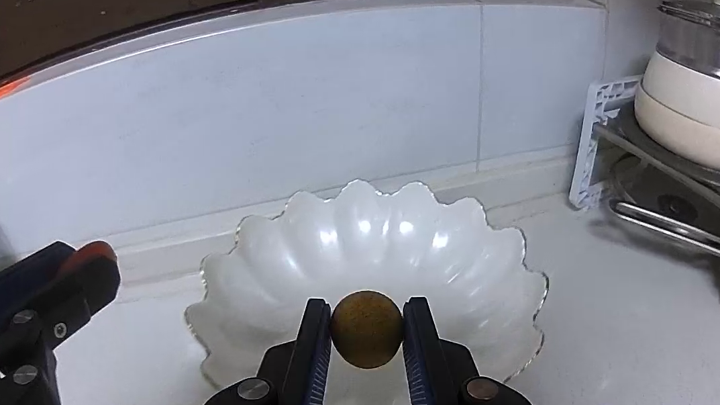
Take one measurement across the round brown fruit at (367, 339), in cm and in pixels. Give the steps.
Actual size ~ 2.3 cm
Edge pixels: (367, 290), (367, 369)
Apparent size = 369 - 290 = 79 px
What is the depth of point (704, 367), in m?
0.263
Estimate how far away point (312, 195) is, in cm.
42.6
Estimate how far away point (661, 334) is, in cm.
30.6
